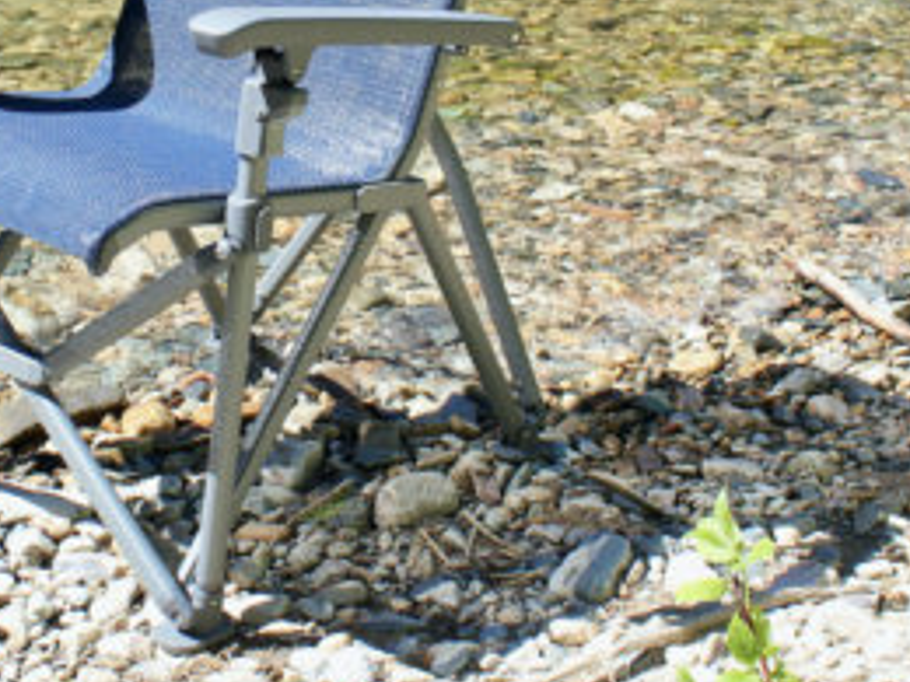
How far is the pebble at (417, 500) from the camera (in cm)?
290.2
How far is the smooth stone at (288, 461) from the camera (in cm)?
302.8
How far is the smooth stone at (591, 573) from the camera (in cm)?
267.6
